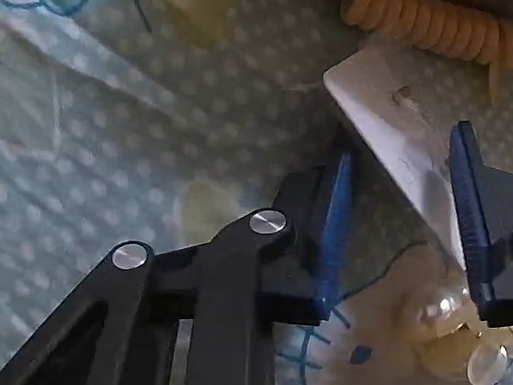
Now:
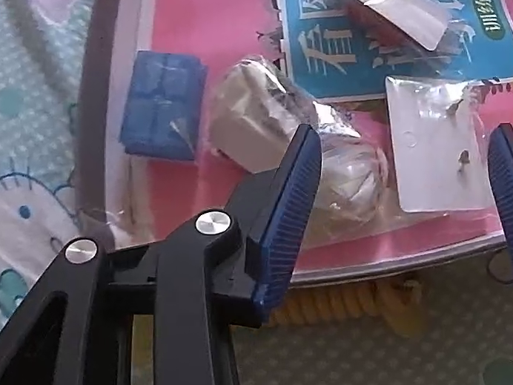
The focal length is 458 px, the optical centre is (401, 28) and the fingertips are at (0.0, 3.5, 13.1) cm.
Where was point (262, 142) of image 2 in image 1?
out of view
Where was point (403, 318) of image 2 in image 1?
[498, 79]
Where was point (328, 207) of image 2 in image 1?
out of view
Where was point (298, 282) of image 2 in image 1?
out of view
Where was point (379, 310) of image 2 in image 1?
[492, 56]
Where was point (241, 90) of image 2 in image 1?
out of view
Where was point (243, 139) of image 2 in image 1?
out of view
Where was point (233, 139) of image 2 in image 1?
out of view
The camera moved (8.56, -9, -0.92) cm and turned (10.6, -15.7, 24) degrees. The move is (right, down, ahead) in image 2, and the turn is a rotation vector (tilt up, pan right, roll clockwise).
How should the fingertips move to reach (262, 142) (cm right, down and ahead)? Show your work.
Same point in image 1: out of view, so can't triangulate
Estimated depth ≈ 15.7 cm
Right of the camera ≈ -5.1 cm
Down from the camera ≈ 4.1 cm
Offset = (right, down, depth) - fingertips = (-5.1, 4.1, 15.7) - (0.0, 3.5, 13.1) = (-5.1, 0.6, 2.6) cm
If I closed now, would that point be between the fingertips? no
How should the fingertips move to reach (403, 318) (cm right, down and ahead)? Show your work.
Same point in image 1: (498, 79)
Lens distortion: large, but it mostly cancels out here
Corrected for the turn = (498, 79) rotated by (-10.6, 15.7, -24) degrees = (677, 96)
Shift in x = 677 - 403 = 274 px
Pixels from centre = 677 - 401 = 276 px
Depth = (focal length × move right - pixels from centre × move ahead) / shift = (458 × 8.56 - 276 × (-0.92)) / 274 = (3920.48 - (-253.92)) / 274 = 4174.4 / 274 = 15.2 cm
Right of the camera ≈ 0.1 cm
Down from the camera ≈ 11.3 cm
Offset = (right, down, depth) - fingertips = (0.1, 11.3, 15.2) - (0.0, 3.5, 13.1) = (0.1, 7.8, 2.1) cm
If I closed now, would that point be between the fingertips? no
